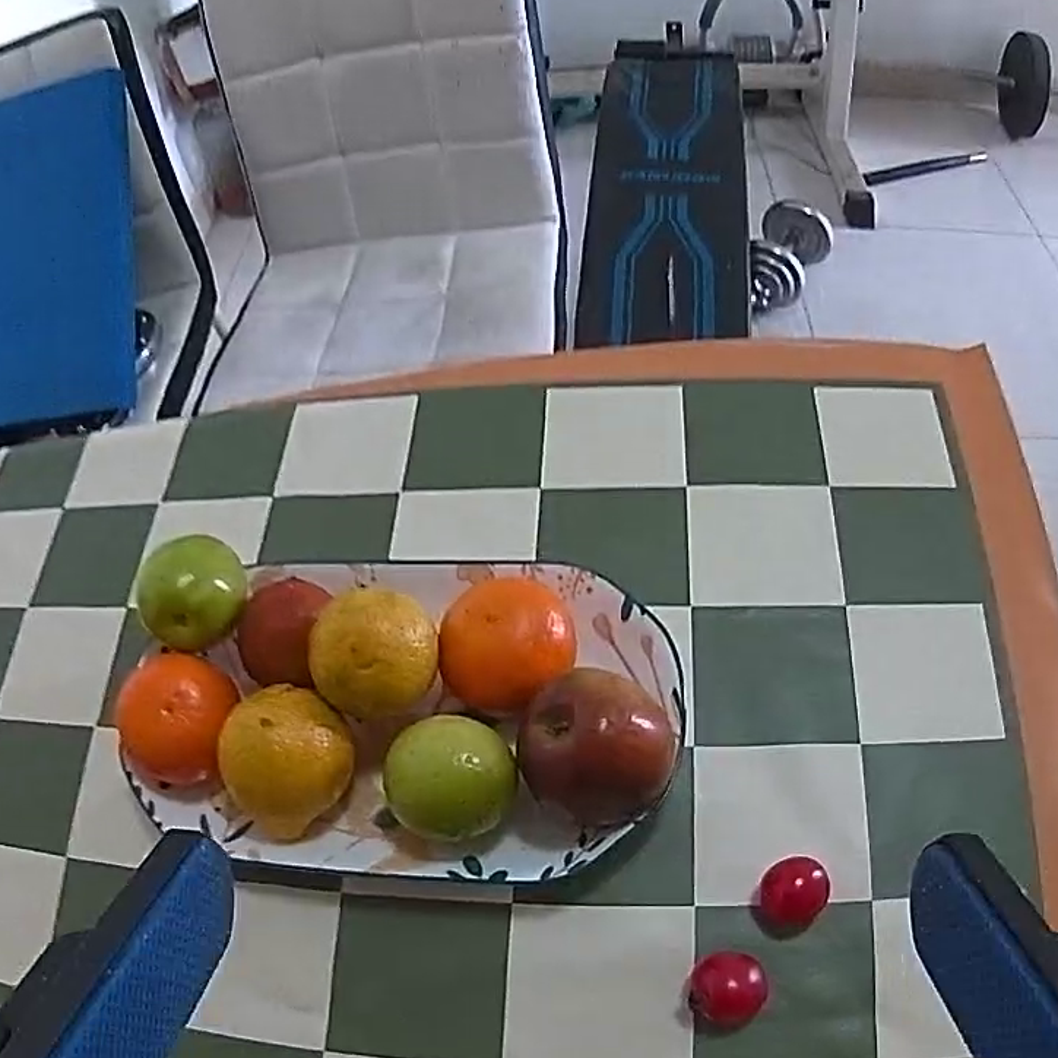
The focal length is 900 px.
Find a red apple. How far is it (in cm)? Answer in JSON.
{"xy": [594, 735], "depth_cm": 35.0}
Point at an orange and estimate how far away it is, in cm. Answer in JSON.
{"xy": [504, 636], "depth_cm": 39.1}
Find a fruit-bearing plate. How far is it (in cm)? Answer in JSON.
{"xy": [358, 840], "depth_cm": 39.1}
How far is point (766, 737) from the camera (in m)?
0.41
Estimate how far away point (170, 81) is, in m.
1.64
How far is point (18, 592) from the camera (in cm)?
50.2
